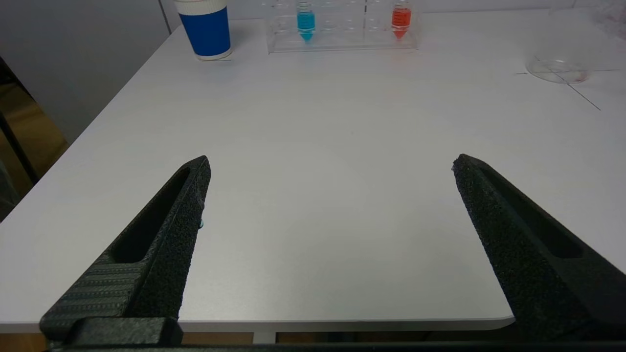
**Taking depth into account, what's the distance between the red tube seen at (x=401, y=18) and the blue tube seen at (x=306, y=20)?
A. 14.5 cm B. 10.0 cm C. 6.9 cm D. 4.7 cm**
A

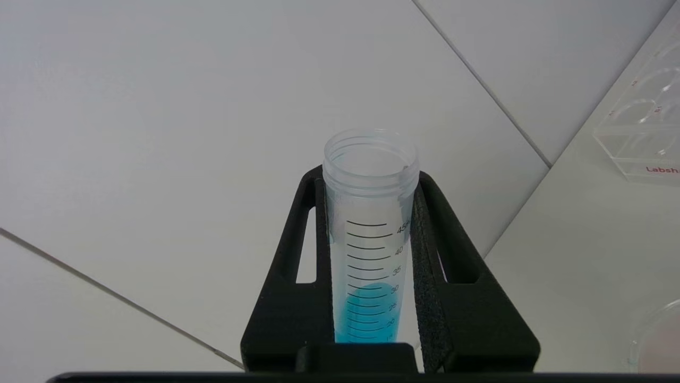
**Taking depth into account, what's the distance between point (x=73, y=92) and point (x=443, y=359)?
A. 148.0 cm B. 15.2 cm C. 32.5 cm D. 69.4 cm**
C

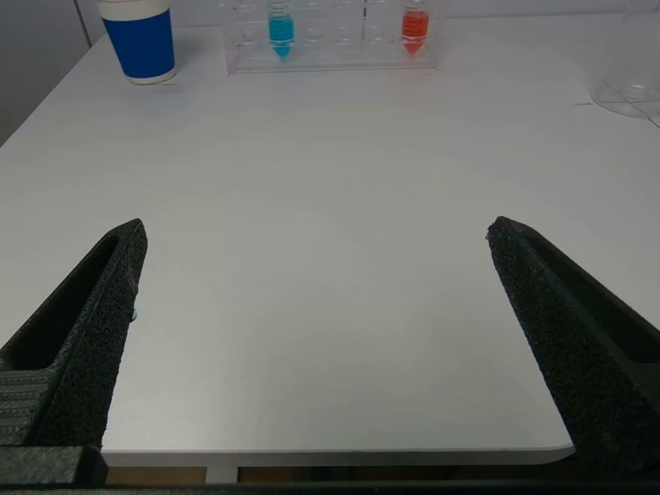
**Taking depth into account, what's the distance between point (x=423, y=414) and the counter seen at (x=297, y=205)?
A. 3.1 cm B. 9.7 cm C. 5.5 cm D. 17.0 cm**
D

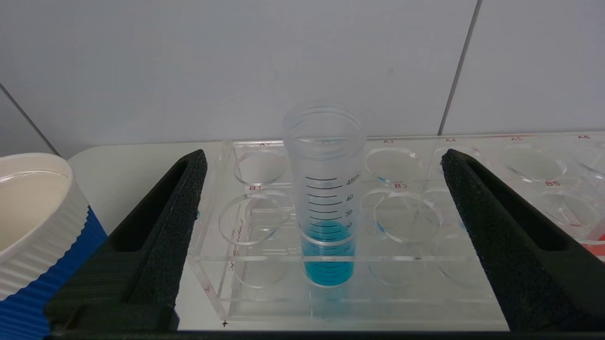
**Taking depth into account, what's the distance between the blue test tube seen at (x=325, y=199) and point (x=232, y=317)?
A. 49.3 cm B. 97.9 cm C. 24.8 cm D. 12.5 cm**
D

